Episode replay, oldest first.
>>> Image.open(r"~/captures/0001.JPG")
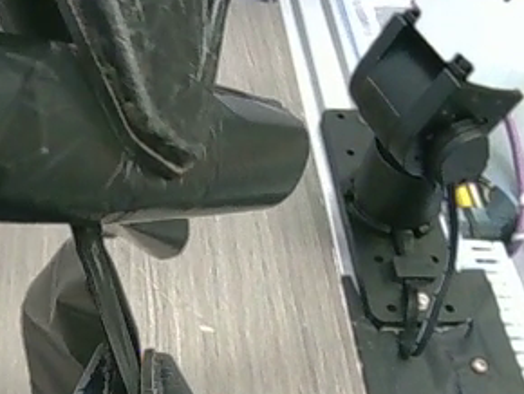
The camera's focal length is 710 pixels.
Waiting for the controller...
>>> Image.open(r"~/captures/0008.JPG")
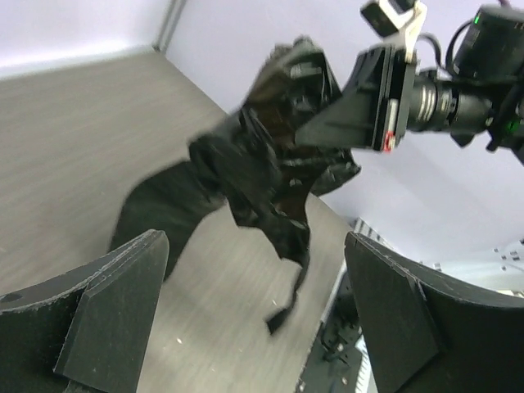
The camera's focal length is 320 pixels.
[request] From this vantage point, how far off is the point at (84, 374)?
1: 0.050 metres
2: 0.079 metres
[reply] 2
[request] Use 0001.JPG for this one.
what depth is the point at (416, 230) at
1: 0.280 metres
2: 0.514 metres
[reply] 2
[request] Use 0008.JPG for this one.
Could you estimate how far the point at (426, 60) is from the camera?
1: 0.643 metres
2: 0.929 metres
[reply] 1
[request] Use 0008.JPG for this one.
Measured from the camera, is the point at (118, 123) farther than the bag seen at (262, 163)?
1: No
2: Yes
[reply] 2
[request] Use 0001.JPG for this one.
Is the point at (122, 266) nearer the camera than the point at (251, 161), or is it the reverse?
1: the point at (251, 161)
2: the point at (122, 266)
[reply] 1
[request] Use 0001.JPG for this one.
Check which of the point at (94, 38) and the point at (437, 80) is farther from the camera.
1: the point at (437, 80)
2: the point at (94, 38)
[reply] 1
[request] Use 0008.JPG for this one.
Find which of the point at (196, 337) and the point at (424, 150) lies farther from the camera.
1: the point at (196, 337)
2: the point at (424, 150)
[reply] 2
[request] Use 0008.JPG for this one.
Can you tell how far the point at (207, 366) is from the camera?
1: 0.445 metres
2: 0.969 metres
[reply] 1
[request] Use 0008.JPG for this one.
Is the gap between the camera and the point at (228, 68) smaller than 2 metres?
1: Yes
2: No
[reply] 1
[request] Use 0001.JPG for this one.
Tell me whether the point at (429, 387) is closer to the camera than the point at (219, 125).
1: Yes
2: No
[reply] 2
